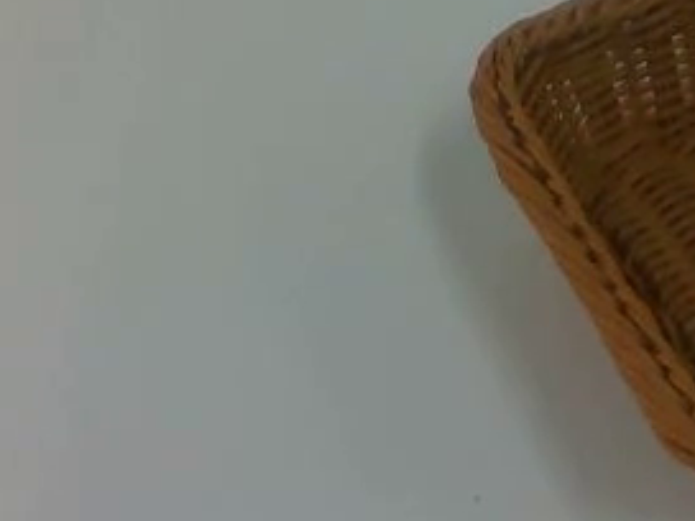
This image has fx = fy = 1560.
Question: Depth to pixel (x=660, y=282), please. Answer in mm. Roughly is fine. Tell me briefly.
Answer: About 502 millimetres from the camera.

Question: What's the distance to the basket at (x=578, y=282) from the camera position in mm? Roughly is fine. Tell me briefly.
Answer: 446 millimetres.

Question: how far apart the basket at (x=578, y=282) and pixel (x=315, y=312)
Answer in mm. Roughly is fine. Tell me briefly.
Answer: About 108 millimetres, straight-line.

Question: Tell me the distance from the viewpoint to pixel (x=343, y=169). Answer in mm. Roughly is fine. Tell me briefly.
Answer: The depth is 563 millimetres.

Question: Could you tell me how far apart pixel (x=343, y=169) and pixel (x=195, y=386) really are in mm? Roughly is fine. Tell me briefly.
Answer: It comes to 102 millimetres.

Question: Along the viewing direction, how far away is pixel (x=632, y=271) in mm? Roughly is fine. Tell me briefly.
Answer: That's 506 millimetres.

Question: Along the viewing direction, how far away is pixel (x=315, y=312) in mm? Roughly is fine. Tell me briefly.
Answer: Roughly 522 millimetres from the viewpoint.

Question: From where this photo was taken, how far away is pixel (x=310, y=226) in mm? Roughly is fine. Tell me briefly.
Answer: Estimated at 548 millimetres.

